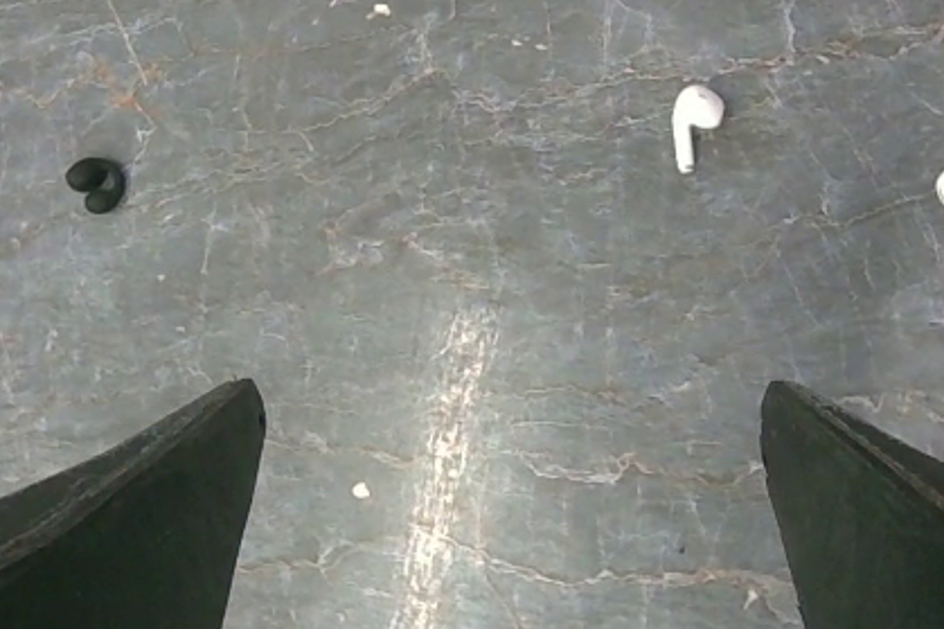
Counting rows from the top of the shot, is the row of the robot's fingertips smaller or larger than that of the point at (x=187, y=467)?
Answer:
smaller
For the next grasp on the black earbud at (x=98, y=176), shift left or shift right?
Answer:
left
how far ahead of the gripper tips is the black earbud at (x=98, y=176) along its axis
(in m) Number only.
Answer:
0.218
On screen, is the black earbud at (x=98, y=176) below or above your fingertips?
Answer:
above
